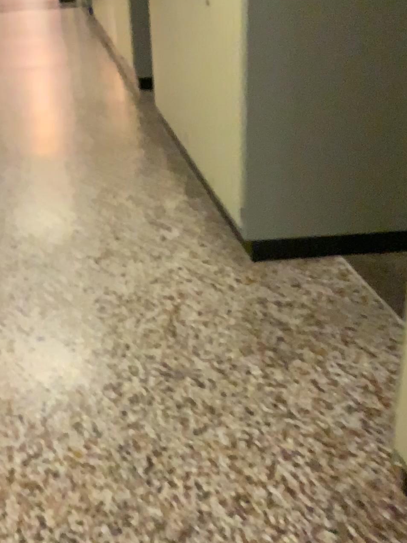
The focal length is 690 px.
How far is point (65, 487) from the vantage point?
176 centimetres

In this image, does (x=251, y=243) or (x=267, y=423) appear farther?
(x=251, y=243)

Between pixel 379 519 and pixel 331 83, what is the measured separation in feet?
5.24

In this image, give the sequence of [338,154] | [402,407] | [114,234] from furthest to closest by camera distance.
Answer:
1. [114,234]
2. [338,154]
3. [402,407]

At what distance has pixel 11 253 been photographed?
309 cm

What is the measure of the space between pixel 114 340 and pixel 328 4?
139 centimetres

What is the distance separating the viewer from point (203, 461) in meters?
1.82

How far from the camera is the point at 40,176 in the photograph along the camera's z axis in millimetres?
4046

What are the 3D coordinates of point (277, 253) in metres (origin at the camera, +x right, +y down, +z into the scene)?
(0.31, -0.07, 2.89)

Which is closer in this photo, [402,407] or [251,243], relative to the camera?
[402,407]

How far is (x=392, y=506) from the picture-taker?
166 cm

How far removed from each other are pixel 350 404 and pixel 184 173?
220 cm

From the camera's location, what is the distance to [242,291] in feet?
8.77

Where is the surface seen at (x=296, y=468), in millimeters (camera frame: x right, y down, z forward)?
(243, 514, 1786)

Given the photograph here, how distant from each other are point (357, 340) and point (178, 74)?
212 centimetres

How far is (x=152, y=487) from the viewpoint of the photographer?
5.72ft

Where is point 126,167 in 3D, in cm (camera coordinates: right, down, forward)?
(-46, -62, 413)

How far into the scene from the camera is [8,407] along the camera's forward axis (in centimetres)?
207

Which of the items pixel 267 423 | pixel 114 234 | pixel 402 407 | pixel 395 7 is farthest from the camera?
pixel 114 234

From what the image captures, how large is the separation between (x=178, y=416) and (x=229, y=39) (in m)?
1.47

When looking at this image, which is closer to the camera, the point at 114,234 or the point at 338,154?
the point at 338,154

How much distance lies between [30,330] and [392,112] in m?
1.58

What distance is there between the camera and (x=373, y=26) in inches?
98.5
